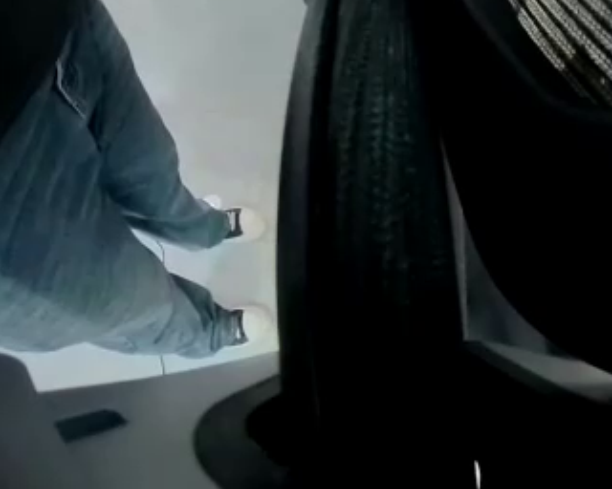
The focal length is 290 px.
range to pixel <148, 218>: 75.2 cm
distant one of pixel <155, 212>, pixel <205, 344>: pixel <205, 344>
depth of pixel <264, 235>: 113.2 cm
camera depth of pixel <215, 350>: 95.5 cm
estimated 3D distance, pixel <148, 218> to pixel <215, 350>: 44.9 cm
